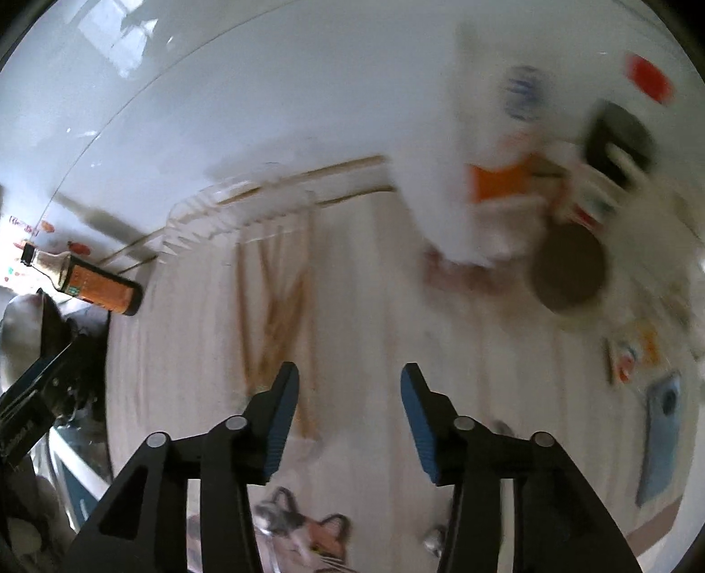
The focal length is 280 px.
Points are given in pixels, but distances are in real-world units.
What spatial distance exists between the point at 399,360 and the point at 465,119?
0.20 m

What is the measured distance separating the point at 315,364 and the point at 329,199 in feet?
0.58

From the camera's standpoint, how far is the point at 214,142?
0.705ft

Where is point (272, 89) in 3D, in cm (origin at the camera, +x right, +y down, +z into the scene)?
(-6.3, -15.7, 17.5)

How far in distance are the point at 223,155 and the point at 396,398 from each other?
11.10 inches

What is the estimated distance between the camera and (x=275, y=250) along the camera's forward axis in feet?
1.00

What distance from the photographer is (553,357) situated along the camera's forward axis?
0.651 ft

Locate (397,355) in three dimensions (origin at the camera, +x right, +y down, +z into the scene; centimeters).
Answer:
(4.0, 6.1, 23.9)

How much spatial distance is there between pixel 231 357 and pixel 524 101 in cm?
35.2

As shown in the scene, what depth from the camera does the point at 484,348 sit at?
0.22m

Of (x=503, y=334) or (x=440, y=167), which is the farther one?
(x=503, y=334)

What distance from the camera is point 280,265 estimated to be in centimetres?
29.8

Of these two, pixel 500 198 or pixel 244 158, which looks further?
pixel 244 158

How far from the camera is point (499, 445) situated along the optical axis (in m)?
0.06

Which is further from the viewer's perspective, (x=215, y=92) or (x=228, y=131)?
(x=228, y=131)

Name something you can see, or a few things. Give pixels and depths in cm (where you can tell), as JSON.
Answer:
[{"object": "clear tray", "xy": [206, 208]}, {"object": "chopsticks", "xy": [279, 317], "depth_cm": 27.9}, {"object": "brown round lid", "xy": [567, 272], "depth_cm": 12.2}]

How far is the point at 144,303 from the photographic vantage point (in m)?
0.36

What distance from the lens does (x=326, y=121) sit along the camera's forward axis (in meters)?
0.21
